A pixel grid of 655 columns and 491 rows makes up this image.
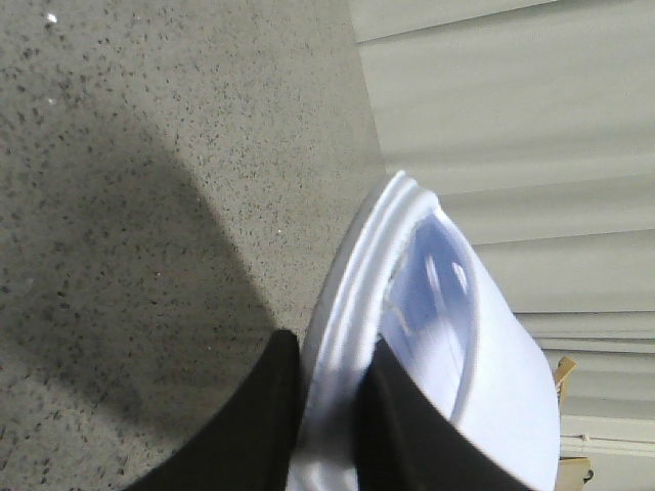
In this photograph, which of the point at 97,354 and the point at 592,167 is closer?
the point at 97,354

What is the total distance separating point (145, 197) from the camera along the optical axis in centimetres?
21.0

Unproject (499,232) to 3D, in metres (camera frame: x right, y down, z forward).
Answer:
(0.263, 0.012, 0.775)

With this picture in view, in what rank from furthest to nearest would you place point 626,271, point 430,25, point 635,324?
point 635,324 > point 626,271 > point 430,25

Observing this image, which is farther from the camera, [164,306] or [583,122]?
[583,122]

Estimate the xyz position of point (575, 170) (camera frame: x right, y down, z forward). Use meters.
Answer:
(0.320, -0.071, 0.656)

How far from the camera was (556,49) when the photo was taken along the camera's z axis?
541 mm

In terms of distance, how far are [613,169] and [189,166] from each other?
1.929 feet

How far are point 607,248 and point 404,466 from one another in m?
0.83

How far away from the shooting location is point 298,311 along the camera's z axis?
0.37 metres

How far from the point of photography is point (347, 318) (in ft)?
0.31

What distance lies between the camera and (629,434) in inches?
49.04

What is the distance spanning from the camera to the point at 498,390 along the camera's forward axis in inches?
5.34

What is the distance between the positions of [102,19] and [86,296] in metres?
0.10

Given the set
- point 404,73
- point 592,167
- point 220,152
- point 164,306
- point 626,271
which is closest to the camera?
point 164,306

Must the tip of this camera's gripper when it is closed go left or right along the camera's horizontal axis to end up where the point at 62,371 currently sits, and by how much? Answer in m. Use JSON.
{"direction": "left", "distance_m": 0.087}

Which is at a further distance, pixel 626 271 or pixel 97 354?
pixel 626 271

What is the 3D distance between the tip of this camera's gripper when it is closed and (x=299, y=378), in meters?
0.02

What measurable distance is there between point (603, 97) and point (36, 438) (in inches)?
25.45

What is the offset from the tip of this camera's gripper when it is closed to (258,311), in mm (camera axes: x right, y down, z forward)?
(-42, 20, 190)

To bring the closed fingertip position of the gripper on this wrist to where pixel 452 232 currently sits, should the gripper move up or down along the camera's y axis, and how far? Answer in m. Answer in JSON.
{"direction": "up", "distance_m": 0.031}

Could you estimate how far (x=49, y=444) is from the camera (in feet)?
0.53

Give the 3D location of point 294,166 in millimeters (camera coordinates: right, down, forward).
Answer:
(-25, -43, 372)

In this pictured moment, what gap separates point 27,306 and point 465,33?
515 mm

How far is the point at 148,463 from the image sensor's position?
0.676 ft

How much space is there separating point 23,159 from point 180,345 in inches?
4.27

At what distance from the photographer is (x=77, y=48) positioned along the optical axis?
178 millimetres
